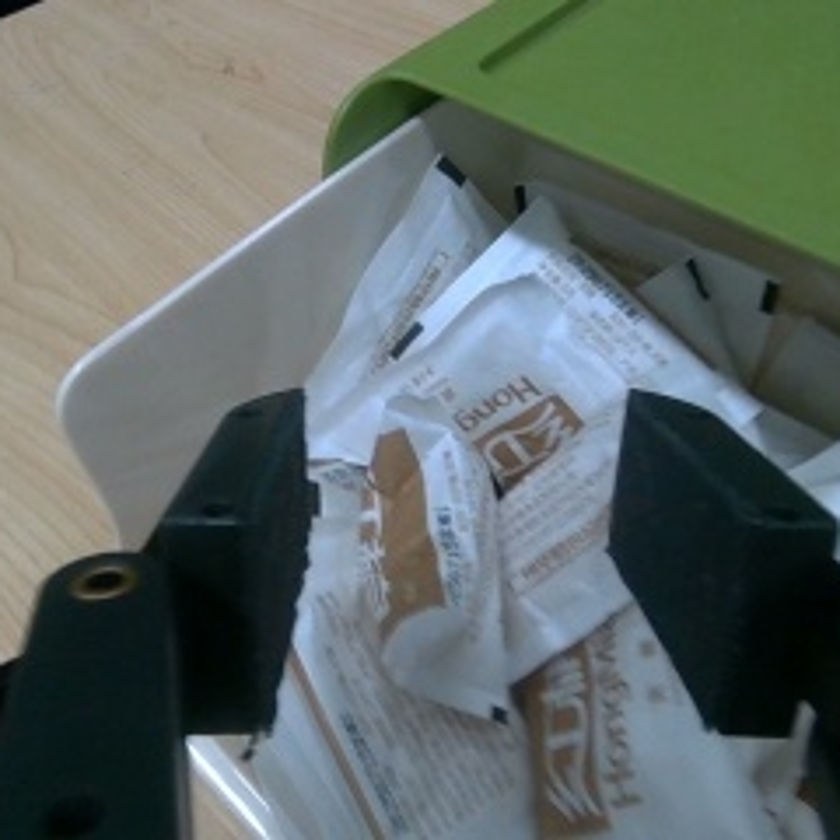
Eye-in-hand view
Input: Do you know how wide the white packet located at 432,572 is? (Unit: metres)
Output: Best guess: 0.02 metres.
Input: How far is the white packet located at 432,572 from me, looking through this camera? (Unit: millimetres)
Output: 133 millimetres, roughly.
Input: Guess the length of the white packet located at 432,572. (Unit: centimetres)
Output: Looks like 5 centimetres.
